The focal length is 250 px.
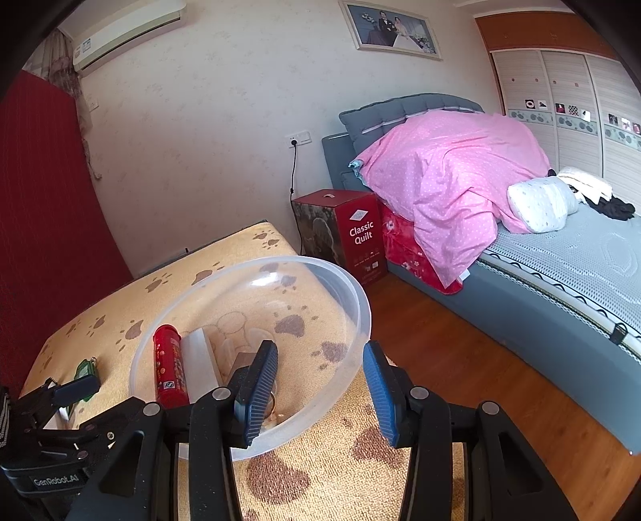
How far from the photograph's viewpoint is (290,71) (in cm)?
122.3

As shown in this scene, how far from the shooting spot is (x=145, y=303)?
0.343 m

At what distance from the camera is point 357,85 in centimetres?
142.5

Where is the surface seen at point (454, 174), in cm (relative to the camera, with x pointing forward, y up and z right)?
(79.7, 42.1, 51.6)

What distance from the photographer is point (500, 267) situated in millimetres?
765

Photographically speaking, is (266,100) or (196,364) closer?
(196,364)

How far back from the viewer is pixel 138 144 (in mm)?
1044

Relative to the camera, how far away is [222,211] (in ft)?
4.826

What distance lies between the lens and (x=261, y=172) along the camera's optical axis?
57.84 inches

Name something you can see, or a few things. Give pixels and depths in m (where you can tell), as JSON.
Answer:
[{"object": "pink quilt", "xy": [453, 176], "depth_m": 0.804}, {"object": "red tube", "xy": [168, 364], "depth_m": 0.168}, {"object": "red quilt box", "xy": [356, 233], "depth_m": 1.274}, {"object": "bed", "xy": [561, 260]}, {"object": "wooden floor", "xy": [480, 368], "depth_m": 0.796}]

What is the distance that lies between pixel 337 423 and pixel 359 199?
122.2cm

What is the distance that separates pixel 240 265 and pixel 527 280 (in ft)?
3.008

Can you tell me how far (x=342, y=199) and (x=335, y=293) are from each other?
3.657 ft

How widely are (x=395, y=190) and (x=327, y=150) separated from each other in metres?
0.671

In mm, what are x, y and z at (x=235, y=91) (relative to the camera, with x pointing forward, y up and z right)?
(1164, 1224, -556)

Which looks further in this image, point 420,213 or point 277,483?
point 420,213

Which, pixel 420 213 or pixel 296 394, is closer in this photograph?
pixel 296 394

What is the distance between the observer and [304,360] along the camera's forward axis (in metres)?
0.194
